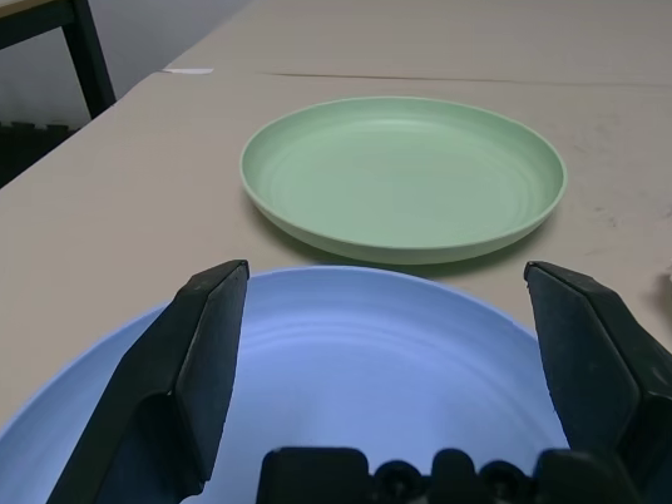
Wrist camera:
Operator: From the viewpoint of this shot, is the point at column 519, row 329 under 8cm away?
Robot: Nope
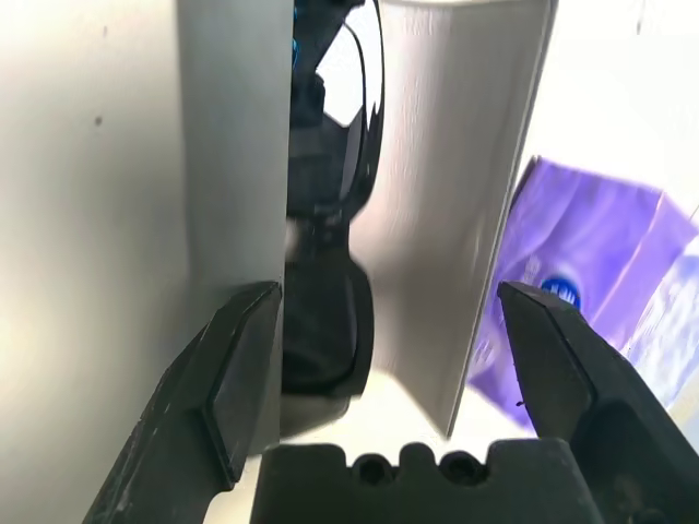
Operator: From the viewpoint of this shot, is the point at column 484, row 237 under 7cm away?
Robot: Nope
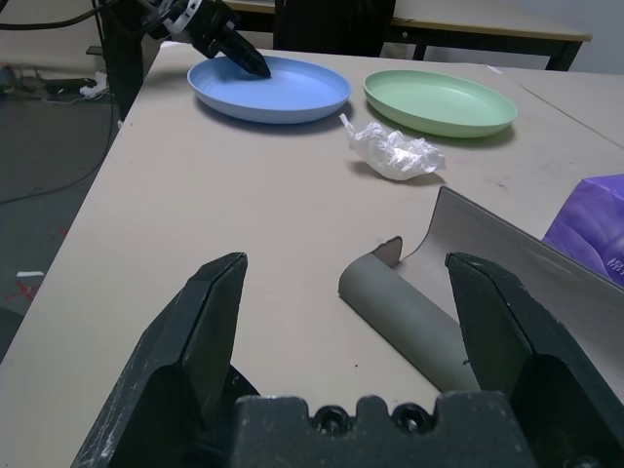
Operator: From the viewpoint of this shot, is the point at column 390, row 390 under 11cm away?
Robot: Nope
